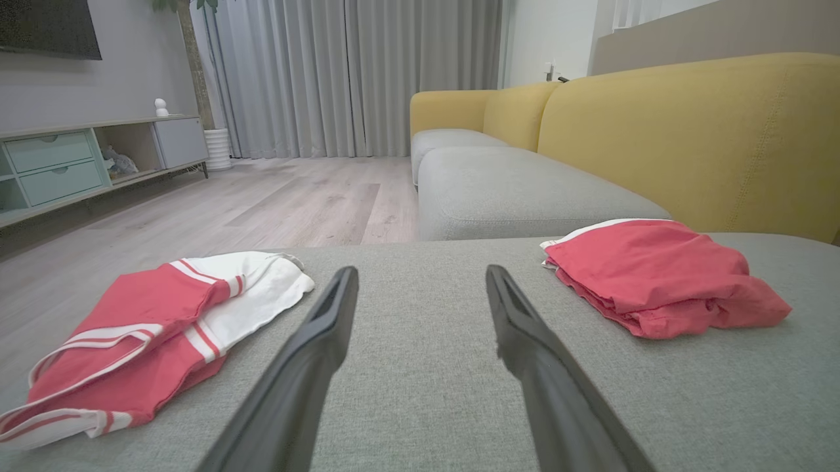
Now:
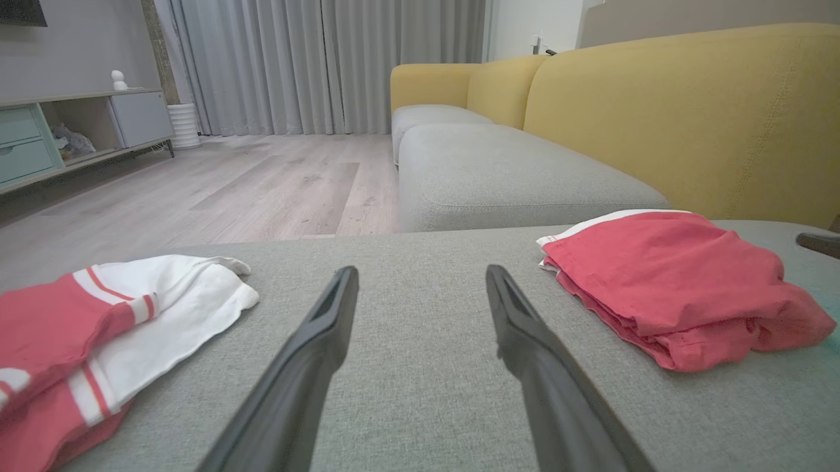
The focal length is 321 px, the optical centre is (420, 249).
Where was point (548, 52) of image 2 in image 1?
[561, 79]
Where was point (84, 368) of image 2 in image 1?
[195, 326]
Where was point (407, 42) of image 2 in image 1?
[426, 71]
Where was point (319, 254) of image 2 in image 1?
[358, 255]
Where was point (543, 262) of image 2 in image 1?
[545, 262]
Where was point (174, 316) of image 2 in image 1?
[256, 294]
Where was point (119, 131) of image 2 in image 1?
[160, 153]
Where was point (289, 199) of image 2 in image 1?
[314, 217]
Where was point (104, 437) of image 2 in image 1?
[213, 373]
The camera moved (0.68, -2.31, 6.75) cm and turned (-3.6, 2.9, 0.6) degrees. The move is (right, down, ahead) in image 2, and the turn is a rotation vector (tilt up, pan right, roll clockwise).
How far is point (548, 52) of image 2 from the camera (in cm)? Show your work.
In image 1: (561, 79)
Lens distortion: small
Corrected for the turn = (561, 79) rotated by (3.6, -2.9, -0.6) degrees = (545, 55)
Parallax in x = 545 − 548 = -3 px, too small to triangulate
Depth ≈ 177.7 cm
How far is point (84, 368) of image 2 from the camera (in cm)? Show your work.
In image 1: (195, 326)
Lens distortion: too large to triangulate
Depth ≈ 17.8 cm
